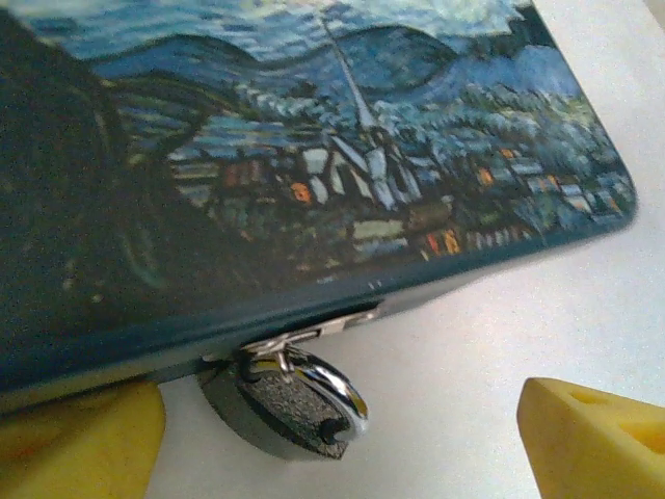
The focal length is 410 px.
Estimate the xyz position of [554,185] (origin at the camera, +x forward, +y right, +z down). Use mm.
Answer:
(80, 43, -12)

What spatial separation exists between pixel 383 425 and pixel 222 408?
0.172 feet

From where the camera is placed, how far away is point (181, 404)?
104 millimetres

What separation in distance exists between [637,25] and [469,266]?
0.491 meters

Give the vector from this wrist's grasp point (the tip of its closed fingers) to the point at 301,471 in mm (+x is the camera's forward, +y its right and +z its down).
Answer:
(17, -10, 26)

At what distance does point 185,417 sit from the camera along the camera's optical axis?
4.05 inches

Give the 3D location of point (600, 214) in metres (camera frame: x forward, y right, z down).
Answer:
(0.082, 0.054, -0.007)

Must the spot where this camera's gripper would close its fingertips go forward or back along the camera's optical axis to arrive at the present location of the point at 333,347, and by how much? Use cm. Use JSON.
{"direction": "forward", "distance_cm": 3.5}

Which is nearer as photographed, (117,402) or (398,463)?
(117,402)

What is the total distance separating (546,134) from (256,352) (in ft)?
0.241

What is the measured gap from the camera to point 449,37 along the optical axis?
84 mm

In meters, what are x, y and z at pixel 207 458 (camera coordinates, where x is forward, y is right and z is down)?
(0.102, -0.032, 0.053)

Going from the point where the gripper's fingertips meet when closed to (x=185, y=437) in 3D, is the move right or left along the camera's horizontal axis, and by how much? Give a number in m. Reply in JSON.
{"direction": "left", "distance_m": 0.038}

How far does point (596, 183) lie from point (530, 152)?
1.8 centimetres

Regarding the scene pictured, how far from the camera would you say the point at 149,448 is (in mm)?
89

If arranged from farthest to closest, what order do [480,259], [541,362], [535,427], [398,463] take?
[541,362] > [398,463] > [535,427] > [480,259]

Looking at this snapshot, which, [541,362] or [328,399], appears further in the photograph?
[541,362]

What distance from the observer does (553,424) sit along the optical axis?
8.0 cm

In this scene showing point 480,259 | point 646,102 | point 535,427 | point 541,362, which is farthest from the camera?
point 646,102

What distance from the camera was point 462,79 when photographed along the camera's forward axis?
0.264ft

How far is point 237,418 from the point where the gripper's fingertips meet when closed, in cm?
2.5

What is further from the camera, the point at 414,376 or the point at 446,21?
the point at 414,376

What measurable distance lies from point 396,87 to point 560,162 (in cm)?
3.9

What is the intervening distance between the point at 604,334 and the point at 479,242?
169 millimetres

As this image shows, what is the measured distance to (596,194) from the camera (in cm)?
8.4

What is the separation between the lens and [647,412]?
0.073m

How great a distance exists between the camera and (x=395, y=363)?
0.136m
